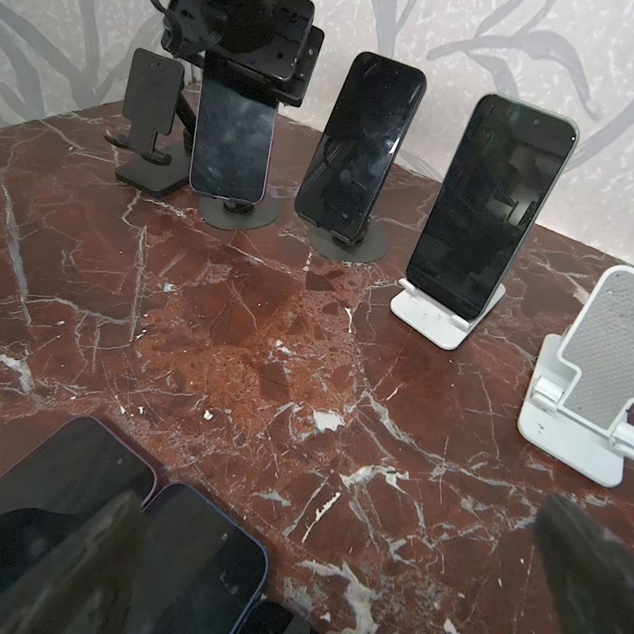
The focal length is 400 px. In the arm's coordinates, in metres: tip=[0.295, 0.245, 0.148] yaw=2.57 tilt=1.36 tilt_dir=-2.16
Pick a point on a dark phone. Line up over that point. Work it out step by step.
Dark phone: at (232, 139)
Where the gripper would land: below the picture
Offset right in the picture: about -0.098 m
Offset up in the picture: about 0.320 m
Picture right, in the arm's axes = (cos(yaw), sin(yaw)) = (cos(2.57), sin(2.57)) = (-0.841, 0.541)
Picture up, in the arm's axes = (-sin(yaw), cos(yaw)) = (-0.541, -0.841)
Move = offset right * picture right + offset up * picture up = -0.098 * (-0.841, 0.541) + 0.320 * (-0.541, -0.841) = (-0.091, -0.322) m
New position = tip + move = (0.295, 0.245) + (-0.091, -0.322) = (0.204, -0.077) m
Distance to move = sqrt((-0.091)^2 + (-0.322)^2) = 0.335 m
Lined up already (within 0.02 m)? 0.335 >= 0.02, so no
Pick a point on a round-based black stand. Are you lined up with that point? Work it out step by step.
Round-based black stand: at (238, 216)
Where the gripper would land: below the picture
Offset right in the picture: about -0.098 m
Offset up in the picture: about 0.327 m
Picture right, in the arm's axes = (cos(yaw), sin(yaw)) = (cos(2.57), sin(2.57)) = (-0.841, 0.541)
Picture up, in the arm's axes = (-sin(yaw), cos(yaw)) = (-0.541, -0.841)
Move = offset right * picture right + offset up * picture up = -0.098 * (-0.841, 0.541) + 0.327 * (-0.541, -0.841) = (-0.094, -0.328) m
New position = tip + move = (0.295, 0.245) + (-0.094, -0.328) = (0.201, -0.083) m
Distance to move = sqrt((-0.094)^2 + (-0.328)^2) = 0.341 m
Lined up (within 0.02 m)? 0.341 >= 0.02, so no
